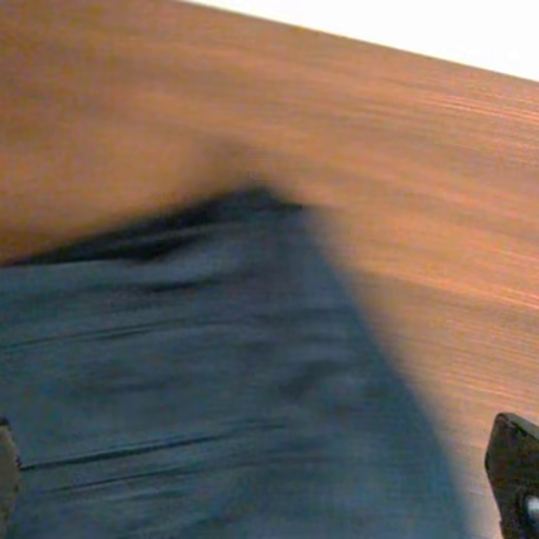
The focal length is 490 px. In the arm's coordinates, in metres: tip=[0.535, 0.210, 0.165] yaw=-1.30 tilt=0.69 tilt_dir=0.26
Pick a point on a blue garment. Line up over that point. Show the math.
Blue garment: pixel (166, 349)
Going straight down, the gripper lands at: (253, 405)
Error right in the image ≈ -0.049 m
Error up in the image ≈ 0.030 m
Image right, in the arm's axes = (cos(yaw), sin(yaw)) = (cos(-1.30), sin(-1.30)) = (0.267, -0.964)
Image up, in the arm's axes = (-sin(yaw), cos(yaw)) = (0.964, 0.267)
Move = error right * image right + error up * image up = -0.049 * (0.267, -0.964) + 0.030 * (0.964, 0.267) = (0.016, 0.055) m
Goal = tip + move = (0.535, 0.210) + (0.016, 0.055) = (0.551, 0.265) m
Distance to move = sqrt(0.016^2 + 0.055^2) = 0.057 m
Lined up already (within 0.02 m)? 0.057 >= 0.02, so no
